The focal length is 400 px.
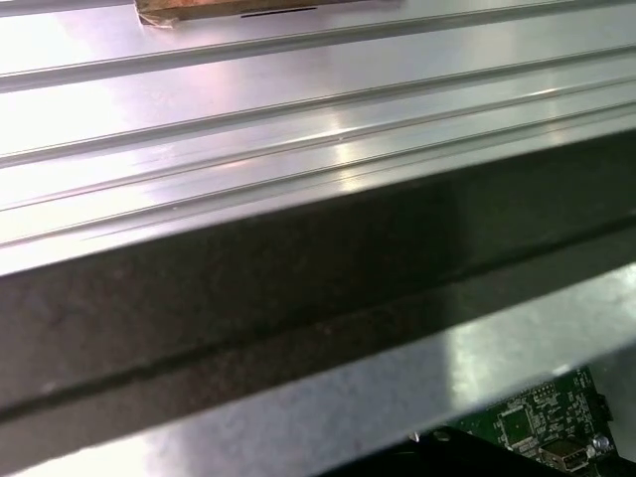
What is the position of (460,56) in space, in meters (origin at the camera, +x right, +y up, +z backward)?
(0.091, 0.119, -0.247)

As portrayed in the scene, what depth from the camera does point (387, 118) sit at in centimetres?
23.1

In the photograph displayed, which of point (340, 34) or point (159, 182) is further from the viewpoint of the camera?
point (340, 34)

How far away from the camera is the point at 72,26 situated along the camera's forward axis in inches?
7.94

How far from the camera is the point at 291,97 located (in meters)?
0.22

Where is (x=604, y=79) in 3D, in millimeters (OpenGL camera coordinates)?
(198, 113, -267)

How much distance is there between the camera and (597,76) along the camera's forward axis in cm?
26.6

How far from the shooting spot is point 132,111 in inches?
7.96

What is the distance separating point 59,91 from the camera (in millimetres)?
196

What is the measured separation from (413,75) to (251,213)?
0.13m

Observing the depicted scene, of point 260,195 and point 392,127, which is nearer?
point 260,195

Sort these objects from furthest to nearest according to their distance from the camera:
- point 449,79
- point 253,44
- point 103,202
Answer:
point 449,79, point 253,44, point 103,202

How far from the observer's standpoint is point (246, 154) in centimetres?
21.2

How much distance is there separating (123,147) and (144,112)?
21 millimetres

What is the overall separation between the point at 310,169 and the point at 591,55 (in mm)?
218

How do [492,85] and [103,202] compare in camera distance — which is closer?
[103,202]

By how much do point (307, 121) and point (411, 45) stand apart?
86 millimetres

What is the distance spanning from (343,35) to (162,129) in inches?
4.68

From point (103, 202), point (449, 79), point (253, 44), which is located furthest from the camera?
point (449, 79)

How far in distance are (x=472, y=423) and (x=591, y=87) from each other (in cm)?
23.5

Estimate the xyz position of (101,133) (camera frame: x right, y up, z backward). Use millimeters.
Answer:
(-109, 56, -198)

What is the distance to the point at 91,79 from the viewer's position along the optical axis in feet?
0.66

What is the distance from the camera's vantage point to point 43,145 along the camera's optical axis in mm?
192
